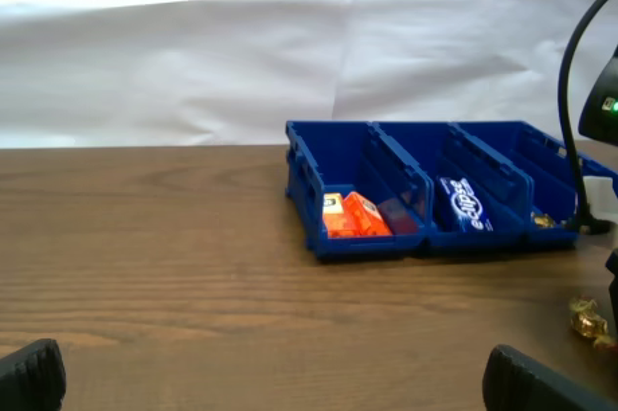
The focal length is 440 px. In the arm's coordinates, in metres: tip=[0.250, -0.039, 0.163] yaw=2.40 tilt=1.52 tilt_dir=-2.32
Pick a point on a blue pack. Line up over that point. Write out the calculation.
Blue pack: pixel (464, 215)
Going straight down, the gripper lands: below the picture
Error right in the picture ≈ 0.181 m
Error up in the picture ≈ 0.307 m
Picture right, in the arm's axes = (cos(yaw), sin(yaw)) = (cos(2.40), sin(2.40)) = (-0.737, 0.675)
Picture up, in the arm's axes = (-sin(yaw), cos(yaw)) = (-0.675, -0.737)
Move = error right × picture right + error up × picture up = 0.181 × (-0.737, 0.675) + 0.307 × (-0.675, -0.737) = (-0.341, -0.104) m
New position = tip + move = (0.250, -0.039) + (-0.341, -0.104) = (-0.091, -0.143) m
Distance to move = √((-0.341)² + (-0.104)²) = 0.357 m
Lined up to begin with (within 0.02 m)? 0.357 ≥ 0.02, so no
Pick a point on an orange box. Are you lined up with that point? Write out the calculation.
Orange box: pixel (362, 208)
Going straight down, the gripper lands: below the picture
Error right in the picture ≈ 0.083 m
Error up in the picture ≈ 0.304 m
Picture right, in the arm's axes = (cos(yaw), sin(yaw)) = (cos(2.40), sin(2.40)) = (-0.737, 0.675)
Picture up, in the arm's axes = (-sin(yaw), cos(yaw)) = (-0.675, -0.737)
Move = error right × picture right + error up × picture up = 0.083 × (-0.737, 0.675) + 0.304 × (-0.675, -0.737) = (-0.266, -0.168) m
New position = tip + move = (0.250, -0.039) + (-0.266, -0.168) = (-0.016, -0.207) m
Distance to move = √((-0.266)² + (-0.168)²) = 0.315 m
Lined up (within 0.02 m)? 0.315 ≥ 0.02, so no
